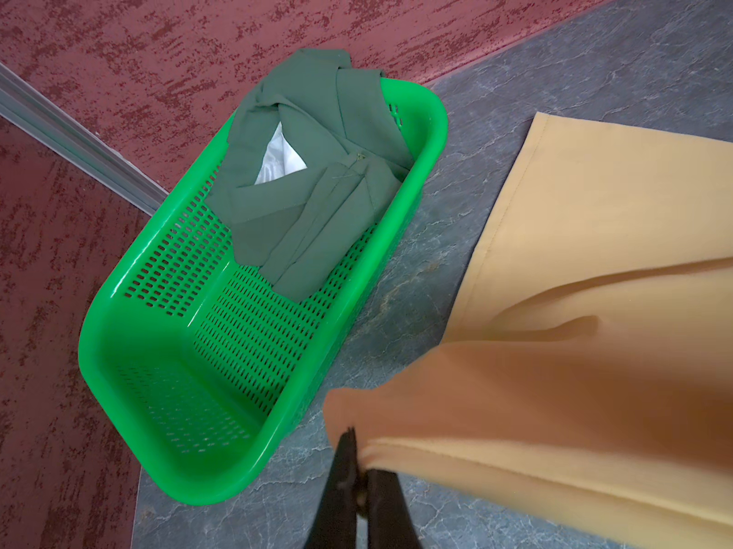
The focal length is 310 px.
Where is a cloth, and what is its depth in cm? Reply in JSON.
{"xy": [298, 218], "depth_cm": 31.6}
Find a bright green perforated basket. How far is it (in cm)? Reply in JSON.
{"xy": [206, 359], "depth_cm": 36.3}
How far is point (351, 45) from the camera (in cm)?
39.9
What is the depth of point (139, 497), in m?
0.326
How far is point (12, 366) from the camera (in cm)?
30.7
